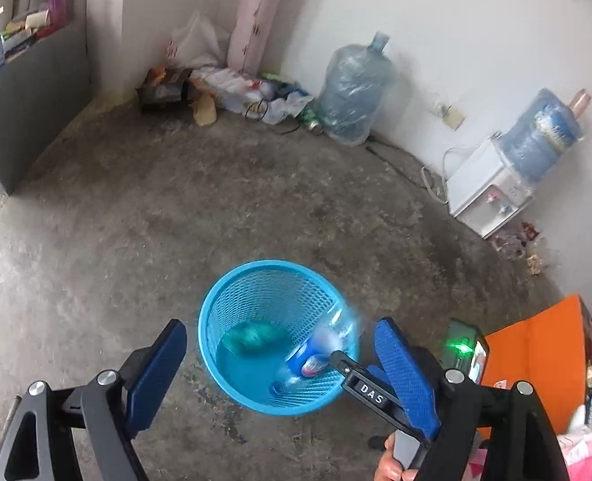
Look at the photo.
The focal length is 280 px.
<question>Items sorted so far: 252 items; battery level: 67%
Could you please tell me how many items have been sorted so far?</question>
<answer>252 items</answer>
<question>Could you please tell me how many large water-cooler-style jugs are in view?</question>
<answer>Two jugs</answer>
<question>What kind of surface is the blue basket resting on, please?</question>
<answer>It is resting on a bare, stained grey concrete floor.</answer>
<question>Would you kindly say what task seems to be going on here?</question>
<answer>The gripper seems to be putting plastic bottles into a basket or taking them out.</answer>
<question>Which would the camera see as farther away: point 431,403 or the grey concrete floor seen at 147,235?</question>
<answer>the grey concrete floor seen at 147,235</answer>
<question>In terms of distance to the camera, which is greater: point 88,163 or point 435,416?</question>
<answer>point 88,163</answer>
